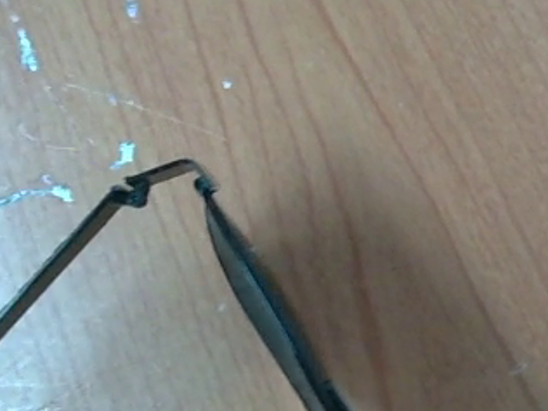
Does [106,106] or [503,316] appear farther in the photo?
[106,106]

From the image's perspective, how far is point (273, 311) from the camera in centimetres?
15.4

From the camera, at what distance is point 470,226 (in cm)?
15.3

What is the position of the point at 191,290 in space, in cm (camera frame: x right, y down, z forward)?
(-1.9, 2.0, 16.2)

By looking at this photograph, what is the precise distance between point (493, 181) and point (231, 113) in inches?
2.49

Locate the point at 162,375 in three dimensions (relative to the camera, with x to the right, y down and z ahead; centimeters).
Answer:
(-2.6, 4.0, 16.1)

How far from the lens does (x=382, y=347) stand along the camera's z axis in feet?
0.50

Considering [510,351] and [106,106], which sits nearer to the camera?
[510,351]

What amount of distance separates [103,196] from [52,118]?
0.02m

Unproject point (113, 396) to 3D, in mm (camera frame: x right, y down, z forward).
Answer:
(-37, 45, 162)

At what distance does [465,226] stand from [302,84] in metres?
0.05

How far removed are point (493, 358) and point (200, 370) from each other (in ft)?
0.22

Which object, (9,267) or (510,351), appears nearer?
(510,351)

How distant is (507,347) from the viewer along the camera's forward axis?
0.15 metres

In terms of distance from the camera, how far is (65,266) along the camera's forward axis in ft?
0.55

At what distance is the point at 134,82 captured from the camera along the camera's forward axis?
16.9 cm

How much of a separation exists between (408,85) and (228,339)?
0.07 metres

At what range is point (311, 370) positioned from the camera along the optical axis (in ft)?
0.50

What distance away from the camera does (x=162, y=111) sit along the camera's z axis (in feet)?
0.55

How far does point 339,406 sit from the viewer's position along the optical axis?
15.3cm

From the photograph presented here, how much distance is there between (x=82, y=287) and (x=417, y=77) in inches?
3.65
